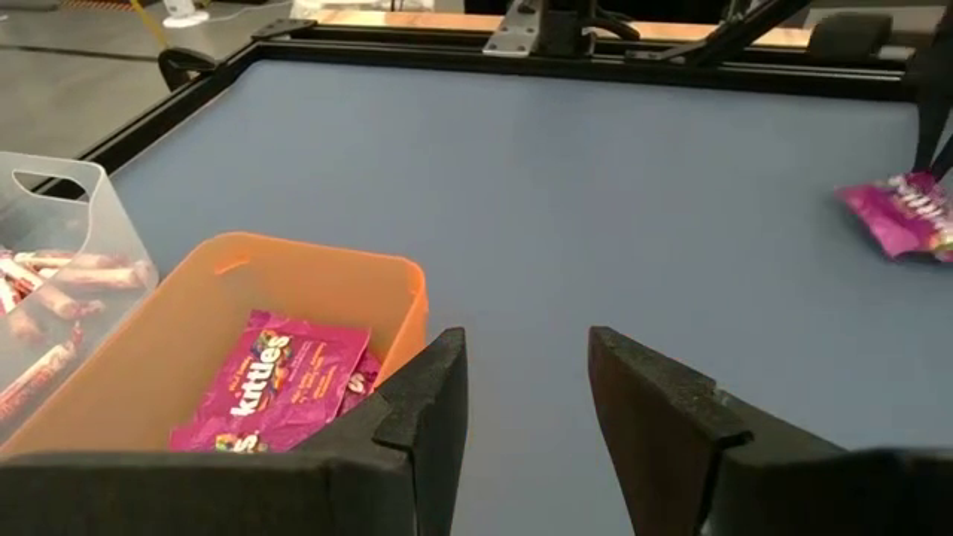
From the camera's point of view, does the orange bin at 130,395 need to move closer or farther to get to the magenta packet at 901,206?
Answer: farther
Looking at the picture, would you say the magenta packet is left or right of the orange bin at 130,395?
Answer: right
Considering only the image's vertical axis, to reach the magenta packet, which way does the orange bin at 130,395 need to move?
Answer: up
